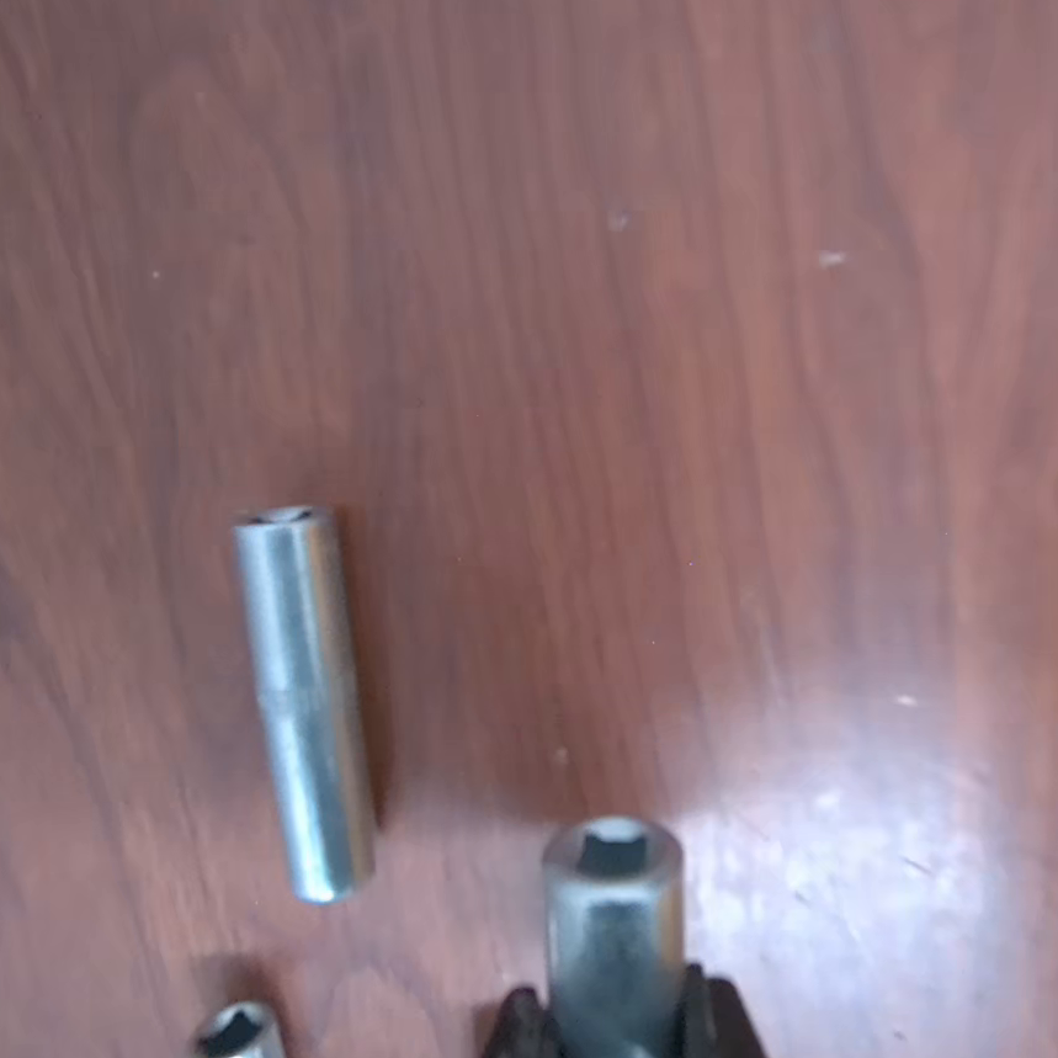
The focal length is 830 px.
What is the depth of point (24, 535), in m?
0.11
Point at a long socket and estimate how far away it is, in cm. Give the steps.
Position in the image: (292, 574)
Opposite edges: (282, 509), (340, 898)
Apparent size = √((340 − 282)² + (898 − 509)²) = 393 px
True size ≈ 5.0 cm
Depth = focal length × true size ÷ apparent size = 830 × 5.0 ÷ 393 = 10.6 cm
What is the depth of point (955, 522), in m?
0.11
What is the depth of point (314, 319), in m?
0.10
